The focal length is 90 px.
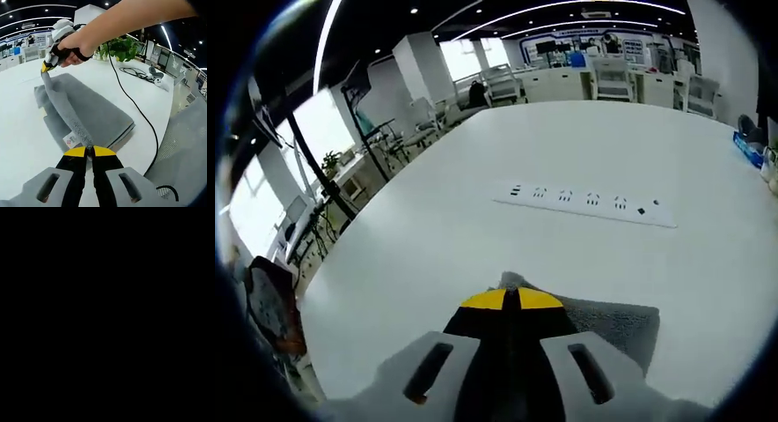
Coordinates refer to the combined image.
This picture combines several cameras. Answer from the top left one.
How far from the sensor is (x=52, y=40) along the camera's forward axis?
234.2 centimetres

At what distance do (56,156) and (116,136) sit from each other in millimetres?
125

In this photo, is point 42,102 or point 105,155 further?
point 42,102

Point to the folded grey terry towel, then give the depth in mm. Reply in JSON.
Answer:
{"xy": [88, 114], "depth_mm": 211}

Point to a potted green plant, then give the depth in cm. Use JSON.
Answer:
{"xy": [121, 48], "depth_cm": 63.6}

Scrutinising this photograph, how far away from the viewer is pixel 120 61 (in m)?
0.708

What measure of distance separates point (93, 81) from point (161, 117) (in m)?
0.338

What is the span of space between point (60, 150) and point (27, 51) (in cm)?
273.7

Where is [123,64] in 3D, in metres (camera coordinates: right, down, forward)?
(0.226, -0.415, 0.901)

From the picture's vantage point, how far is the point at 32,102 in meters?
0.232

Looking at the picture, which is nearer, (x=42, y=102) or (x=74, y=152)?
(x=74, y=152)

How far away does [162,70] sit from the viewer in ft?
17.826

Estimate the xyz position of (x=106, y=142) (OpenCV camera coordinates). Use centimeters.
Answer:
(0.7, 7.4, 16.3)

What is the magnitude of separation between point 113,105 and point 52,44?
3513 mm

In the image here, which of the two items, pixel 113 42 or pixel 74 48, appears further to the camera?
pixel 113 42

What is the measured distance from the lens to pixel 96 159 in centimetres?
7.5

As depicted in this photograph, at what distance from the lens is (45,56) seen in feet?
6.447

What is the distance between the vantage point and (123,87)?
0.423m

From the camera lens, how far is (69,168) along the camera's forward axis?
5.7 cm
